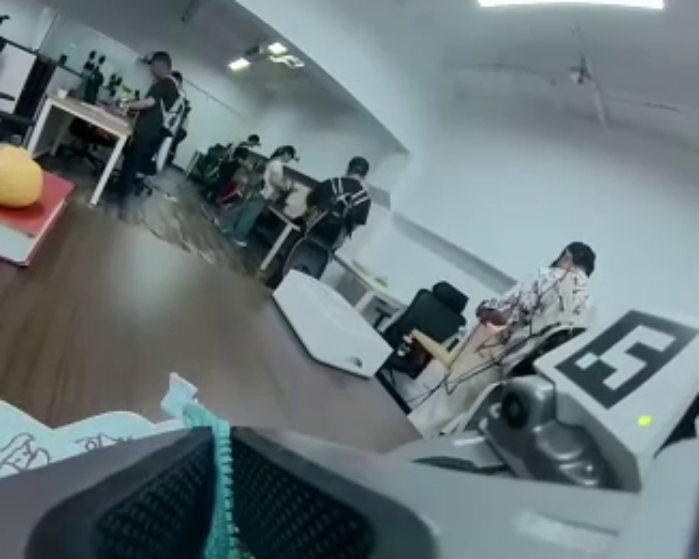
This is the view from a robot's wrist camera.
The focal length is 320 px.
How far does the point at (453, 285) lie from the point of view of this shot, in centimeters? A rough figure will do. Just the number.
312

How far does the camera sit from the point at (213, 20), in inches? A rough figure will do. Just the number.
159

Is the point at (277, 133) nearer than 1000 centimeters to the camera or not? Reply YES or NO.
YES

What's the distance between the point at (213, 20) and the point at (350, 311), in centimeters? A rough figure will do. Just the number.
573

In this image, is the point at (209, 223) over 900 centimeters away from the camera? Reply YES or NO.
NO

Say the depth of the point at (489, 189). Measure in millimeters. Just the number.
3105

